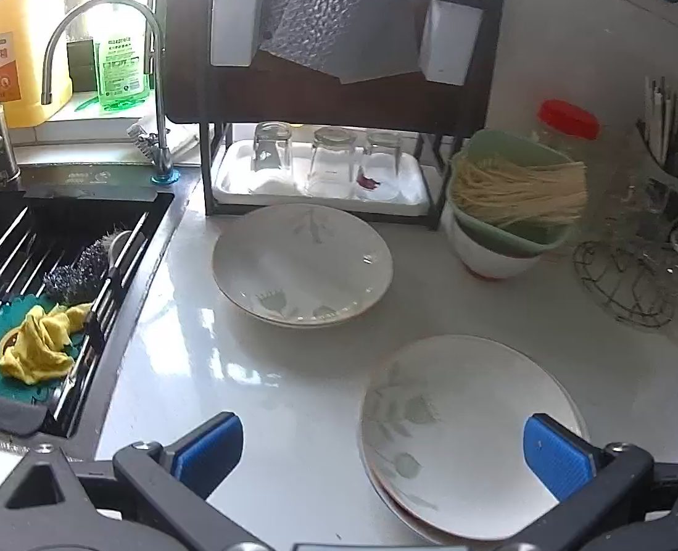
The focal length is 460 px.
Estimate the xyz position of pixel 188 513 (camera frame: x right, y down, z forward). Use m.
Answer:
(-0.027, 0.039, 0.068)

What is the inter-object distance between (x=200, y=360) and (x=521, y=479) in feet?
0.979

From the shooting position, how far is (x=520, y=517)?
11.93 inches

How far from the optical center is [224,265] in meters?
0.457

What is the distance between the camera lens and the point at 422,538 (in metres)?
0.298

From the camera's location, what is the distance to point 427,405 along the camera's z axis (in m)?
0.375

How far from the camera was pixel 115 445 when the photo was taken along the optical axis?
32.7cm

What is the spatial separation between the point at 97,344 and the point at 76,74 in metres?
0.551

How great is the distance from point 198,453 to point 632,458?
0.105 metres

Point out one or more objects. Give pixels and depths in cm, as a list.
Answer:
- sink (7,288): 52.7 cm
- black rack (336,78): 47.8 cm

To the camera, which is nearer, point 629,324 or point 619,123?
point 629,324

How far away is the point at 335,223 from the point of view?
0.527m

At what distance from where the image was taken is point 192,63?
0.493 meters

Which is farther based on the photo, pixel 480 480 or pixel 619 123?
pixel 619 123

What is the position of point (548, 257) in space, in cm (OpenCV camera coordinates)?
(27.9, -2.7, 57.3)

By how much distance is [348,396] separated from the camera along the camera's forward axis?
391 millimetres

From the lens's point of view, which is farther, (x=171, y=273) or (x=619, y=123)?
(x=619, y=123)

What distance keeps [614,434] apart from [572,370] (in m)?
0.084
